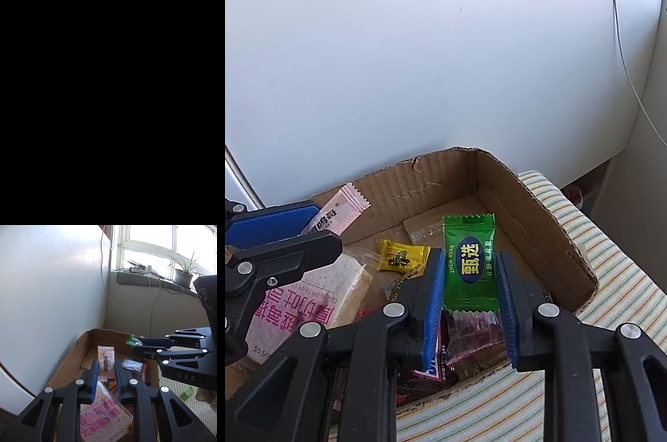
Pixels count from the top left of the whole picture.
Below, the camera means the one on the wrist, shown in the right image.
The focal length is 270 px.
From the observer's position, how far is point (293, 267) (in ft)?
0.329

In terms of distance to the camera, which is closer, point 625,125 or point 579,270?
point 579,270

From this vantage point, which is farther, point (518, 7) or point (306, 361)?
point (518, 7)

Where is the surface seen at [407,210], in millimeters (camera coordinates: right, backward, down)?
(-36, -252, -9)

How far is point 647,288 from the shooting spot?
0.186 metres

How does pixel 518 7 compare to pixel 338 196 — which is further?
pixel 518 7

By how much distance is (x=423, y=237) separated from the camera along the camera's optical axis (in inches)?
9.49

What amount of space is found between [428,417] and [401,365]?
126 mm

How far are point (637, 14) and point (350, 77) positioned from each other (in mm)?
400

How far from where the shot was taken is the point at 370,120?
0.201 metres

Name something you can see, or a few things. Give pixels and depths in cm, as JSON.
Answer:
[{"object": "box", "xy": [558, 237], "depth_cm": 17.1}, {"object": "green candy packet", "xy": [468, 262], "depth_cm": 12.0}, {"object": "striped bed cover", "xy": [634, 309], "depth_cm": 17.9}, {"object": "white wall", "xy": [376, 41], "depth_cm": 15.8}, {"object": "wrapped bread slice", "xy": [314, 304], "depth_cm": 15.6}, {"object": "pink sachet", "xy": [339, 208], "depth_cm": 12.9}]

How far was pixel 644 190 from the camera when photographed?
0.475 meters

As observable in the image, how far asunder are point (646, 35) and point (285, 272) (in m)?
0.527

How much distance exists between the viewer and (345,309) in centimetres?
16.1

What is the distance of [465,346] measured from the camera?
15.2 cm

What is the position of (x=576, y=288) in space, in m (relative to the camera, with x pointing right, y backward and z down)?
(0.086, -0.164, 0.047)

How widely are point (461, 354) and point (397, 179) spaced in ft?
0.488

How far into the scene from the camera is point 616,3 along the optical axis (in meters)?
0.211
